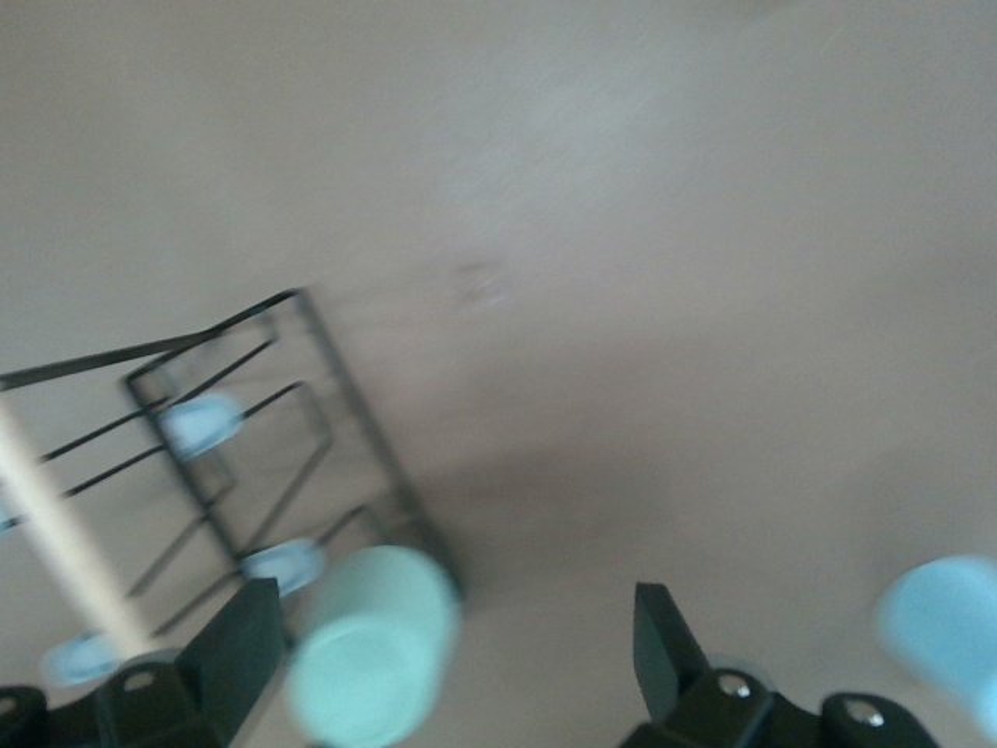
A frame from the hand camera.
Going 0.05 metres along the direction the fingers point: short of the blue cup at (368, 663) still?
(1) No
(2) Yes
(2)
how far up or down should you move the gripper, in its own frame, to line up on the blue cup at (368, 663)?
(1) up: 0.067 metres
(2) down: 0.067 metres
(2)
